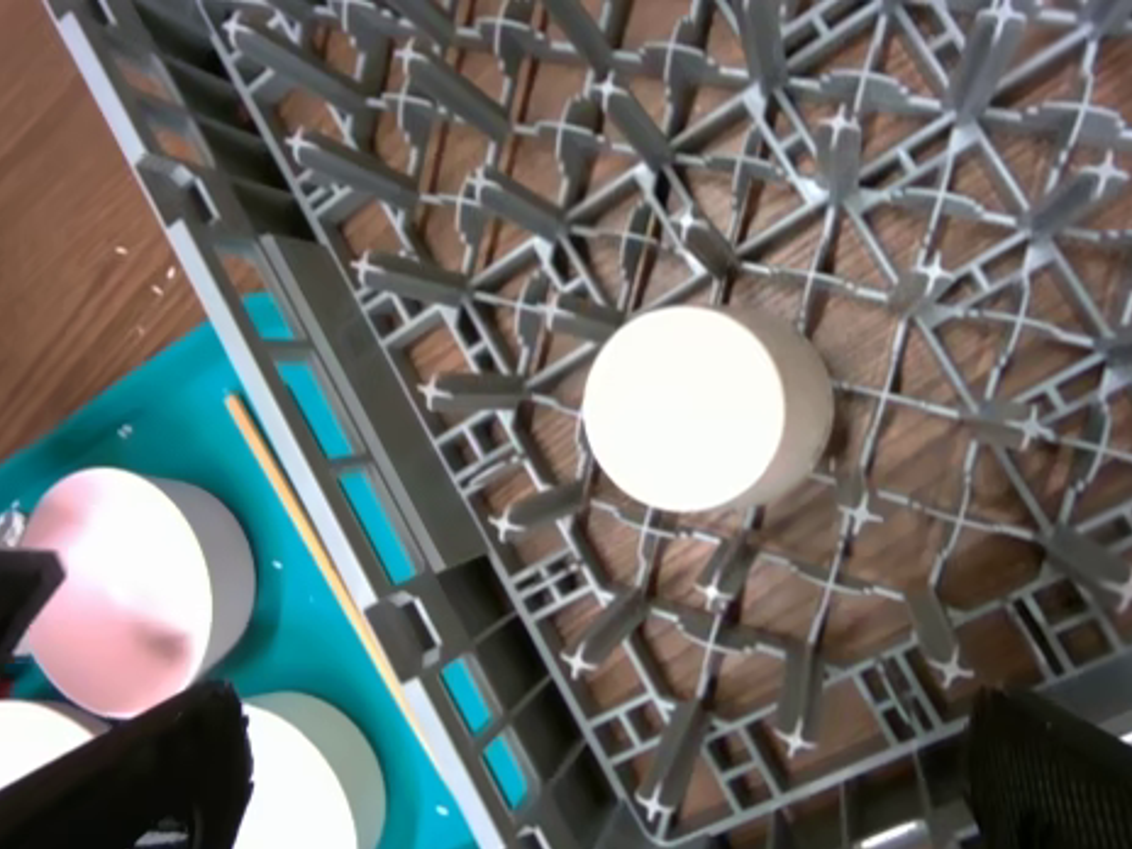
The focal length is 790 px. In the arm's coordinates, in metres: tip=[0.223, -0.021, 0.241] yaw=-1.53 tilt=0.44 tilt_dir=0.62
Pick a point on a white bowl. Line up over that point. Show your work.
White bowl: pixel (140, 623)
Where the gripper would land: (757, 485)
Error right in the image ≈ -0.288 m
Error up in the image ≈ -0.072 m
Image right, in the arm's axes = (cos(yaw), sin(yaw)) = (cos(-1.53), sin(-1.53)) = (0.041, -0.999)
Image up, in the arm's axes = (-sin(yaw), cos(yaw)) = (0.999, 0.041)
Move = error right · image right + error up · image up = -0.288 · (0.041, -0.999) + (-0.072) · (0.999, 0.041) = (-0.084, 0.285) m
New position = tip + move = (0.223, -0.021) + (-0.084, 0.285) = (0.139, 0.264) m
Distance to move = √((-0.084)² + 0.285²) = 0.297 m
Lined up before the move (within 0.02 m)? 0.297 ≥ 0.02, so no
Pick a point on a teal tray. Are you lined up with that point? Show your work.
Teal tray: pixel (157, 428)
Where the gripper would land: (757, 485)
Error right in the image ≈ -0.318 m
Error up in the image ≈ 0.019 m
Image right, in the arm's axes = (cos(yaw), sin(yaw)) = (cos(-1.53), sin(-1.53)) = (0.041, -0.999)
Image up, in the arm's axes = (-sin(yaw), cos(yaw)) = (0.999, 0.041)
Move = error right · image right + error up · image up = -0.318 · (0.041, -0.999) + 0.019 · (0.999, 0.041) = (0.006, 0.318) m
New position = tip + move = (0.223, -0.021) + (0.006, 0.318) = (0.229, 0.297) m
Distance to move = √(0.006² + 0.318²) = 0.318 m
Lined up (within 0.02 m)? 0.318 ≥ 0.02, so no
